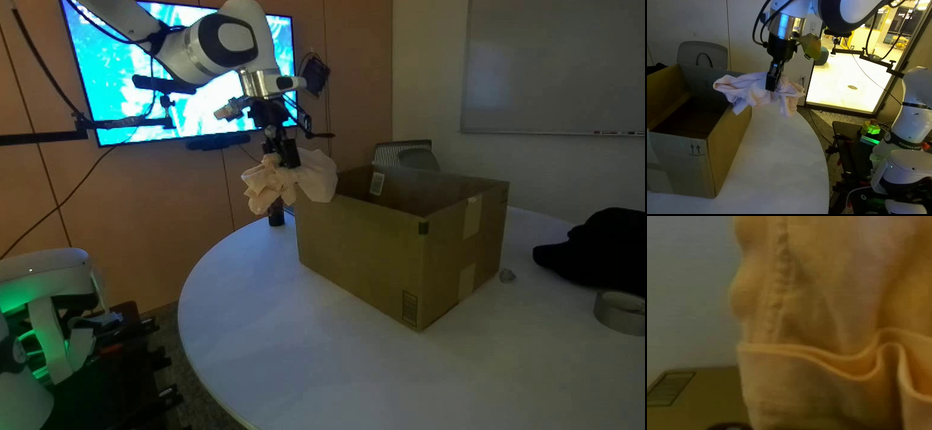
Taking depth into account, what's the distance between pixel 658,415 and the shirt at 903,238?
My estimate is 39.4 centimetres.
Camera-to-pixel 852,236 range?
About 10.8 centimetres from the camera.
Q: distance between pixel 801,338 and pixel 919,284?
Straight line: 3.2 centimetres.
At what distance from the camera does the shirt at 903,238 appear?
About 11.1 centimetres from the camera.
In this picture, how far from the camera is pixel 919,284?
Looks like 11.2 centimetres.
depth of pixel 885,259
I'd say 11.0 centimetres.
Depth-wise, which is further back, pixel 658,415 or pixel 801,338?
That would be pixel 658,415.
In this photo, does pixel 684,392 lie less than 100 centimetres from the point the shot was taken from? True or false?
True
